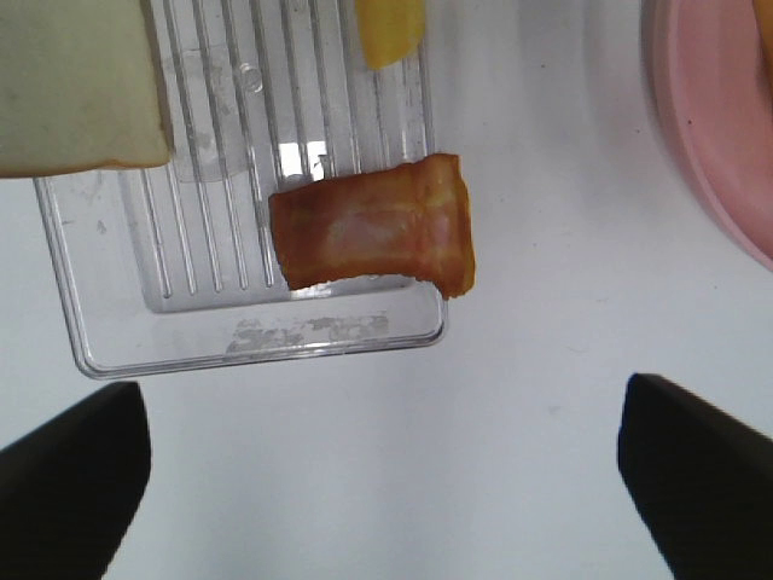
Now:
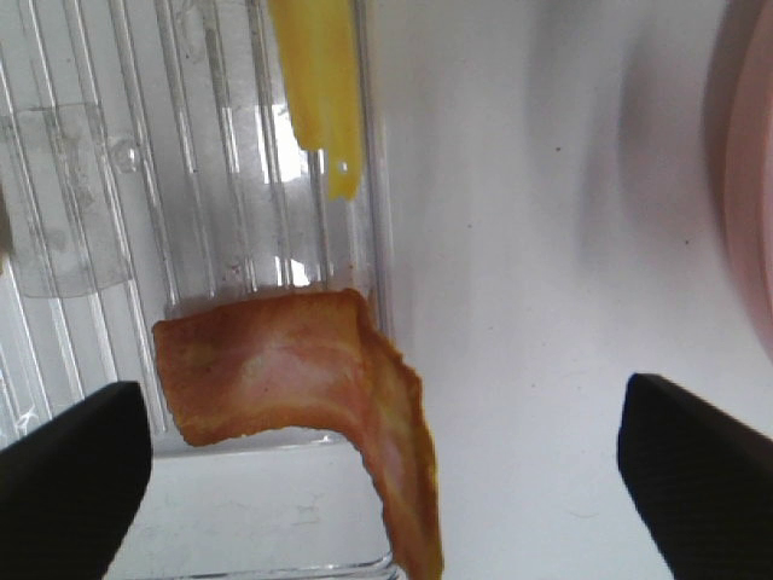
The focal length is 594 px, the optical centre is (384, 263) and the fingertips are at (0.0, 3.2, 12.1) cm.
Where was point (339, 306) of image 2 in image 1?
[397, 176]
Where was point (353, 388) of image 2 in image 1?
[407, 234]
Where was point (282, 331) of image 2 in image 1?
[356, 201]
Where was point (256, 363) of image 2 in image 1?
[338, 225]
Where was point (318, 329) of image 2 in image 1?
[381, 197]
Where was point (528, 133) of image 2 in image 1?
[522, 55]
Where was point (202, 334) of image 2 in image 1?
[302, 202]
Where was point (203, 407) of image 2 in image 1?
[301, 258]
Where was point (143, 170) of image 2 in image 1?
[263, 90]
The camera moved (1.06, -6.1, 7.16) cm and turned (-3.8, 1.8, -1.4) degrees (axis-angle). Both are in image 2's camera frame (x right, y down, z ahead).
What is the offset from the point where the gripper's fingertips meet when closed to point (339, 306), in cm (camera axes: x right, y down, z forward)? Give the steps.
Match in image 1: (397, 176)
Lens distortion: small
Without the rotation = (397, 176) rotated by (3.8, -1.8, 1.4) degrees = (381, 135)
Parallax in y = 135 − 306 = -171 px
Pixels from centre = 135 − 263 = -128 px
Depth = (focal length × move down − pixels from centre × move ahead) / parallax = (594 × (-6.1) − (-128) × 7.16) / (-171) = (-3623.4 − (-916.48)) / (-171) = -2706.92 / (-171) = 15.8 cm
Right of the camera = (x − centre x) × depth / focal length = (339 − 384) × 15.8 / 594 = -1.2 cm
Down from the camera = (y − centre y) × depth / focal length = (306 − 263) × 15.8 / 594 = 1.1 cm
From the fingertips = (right, down, depth) − fingertips = (-1.2, 1.1, 15.8) − (0.0, 3.2, 12.1) = (-1.2, -2.1, 3.7) cm
Between the fingers? no
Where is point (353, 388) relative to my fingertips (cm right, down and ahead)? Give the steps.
Match in image 1: (407, 234)
Lens distortion: small
Without the rotation = (407, 234) rotated by (3.8, -1.8, 1.4) degrees = (390, 195)
Parallax in y = 195 − 388 = -193 px
Pixels from centre = 195 − 263 = -68 px
Depth = (focal length × move down − pixels from centre × move ahead) / parallax = (594 × (-6.1) − (-68) × 7.16) / (-193) = (-3623.4 − (-486.88)) / (-193) = -3136.52 / (-193) = 16.3 cm
Right of the camera = (x − centre x) × depth / focal length = (353 − 384) × 16.3 / 594 = -0.9 cm
Down from the camera = (y − centre y) × depth / focal length = (388 − 263) × 16.3 / 594 = 3.4 cm
From the fingertips = (right, down, depth) − fingertips = (-0.9, 3.4, 16.3) − (0.0, 3.2, 12.1) = (-0.9, 0.2, 4.2) cm
Between the fingers? no
